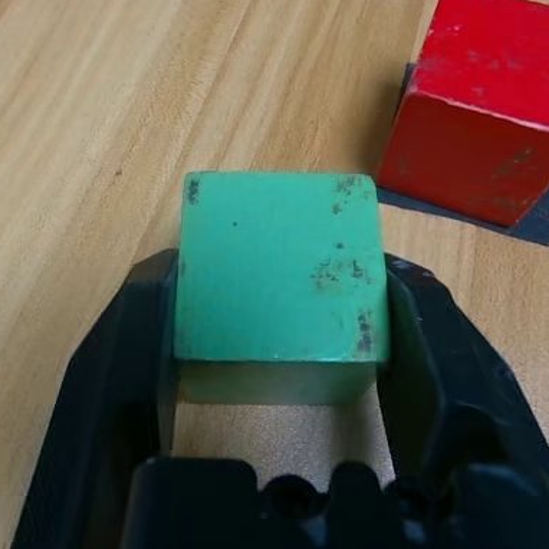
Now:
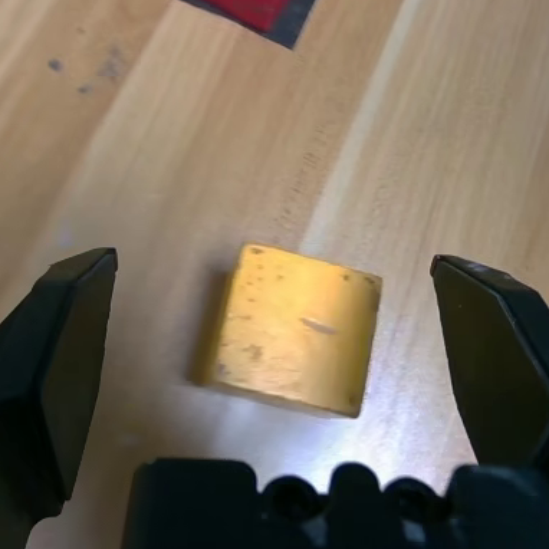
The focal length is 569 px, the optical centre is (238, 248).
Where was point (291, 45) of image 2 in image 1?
[547, 240]
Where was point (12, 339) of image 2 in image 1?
on the gripper
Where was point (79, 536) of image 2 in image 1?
out of view
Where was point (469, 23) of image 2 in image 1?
out of view
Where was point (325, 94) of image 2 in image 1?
out of view
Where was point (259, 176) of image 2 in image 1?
out of view
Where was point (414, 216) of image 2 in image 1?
out of view
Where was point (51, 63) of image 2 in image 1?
hidden
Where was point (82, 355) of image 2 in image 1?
on the gripper
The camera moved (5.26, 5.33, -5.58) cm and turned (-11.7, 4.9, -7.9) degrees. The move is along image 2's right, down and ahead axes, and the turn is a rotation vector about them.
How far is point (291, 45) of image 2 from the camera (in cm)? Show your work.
In image 1: (547, 240)
Lens distortion: small
Corrected for the turn = (547, 240) rotated by (11.7, -4.9, 7.9) degrees = (497, 164)
Parallax in x = 497 − 291 = 206 px
Pixels from centre = 497 − 238 = 259 px
Depth = (focal length × move right − pixels from centre × move ahead) ÷ parallax = (569 × 5.26 − 259 × (-5.58)) ÷ 206 = (2992.94 − (-1445.22)) ÷ 206 = 4438.16 ÷ 206 = 21.5 cm
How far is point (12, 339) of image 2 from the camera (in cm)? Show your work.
In image 1: it moves with the camera, so can't triangulate
Depth by eye ≈ 8.5 cm
